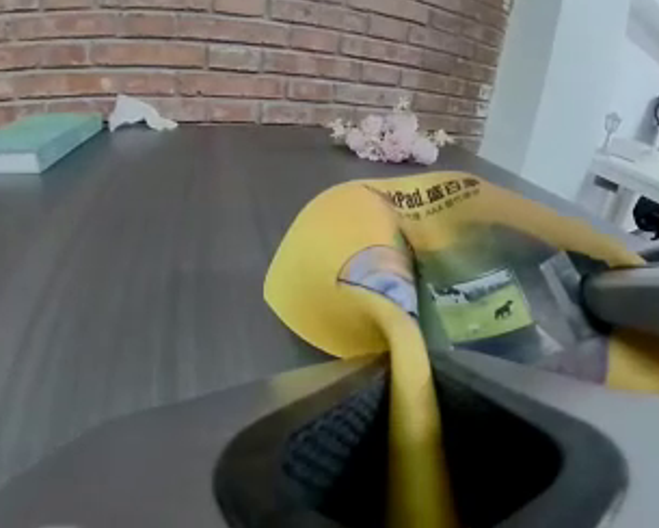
> If you measured from the camera, would pixel (437, 11) or pixel (584, 282) be closer?
Pixel (584, 282)
> What is the depth separation between pixel (519, 340) and pixel (152, 120), the farther of the two? Roughly is fine.
~487 millimeters
> For the log: distance between pixel (420, 22) and pixel (437, 11)? Roughly is fine.
~66 millimeters
> Estimate the real-world distance between pixel (631, 91) and pixel (584, 282). Roughly is fine.
~1968 millimeters
> If you stretched a string from pixel (152, 120) straight to pixel (519, 340), how long would it be? Roughly is fine.
~755 millimeters
> I'm trying to tell which is farther from the camera, pixel (150, 245) or pixel (420, 22).
Pixel (420, 22)
> Along the viewing direction, how far away is pixel (631, 91)? Roughly is fine.
~1099 millimeters
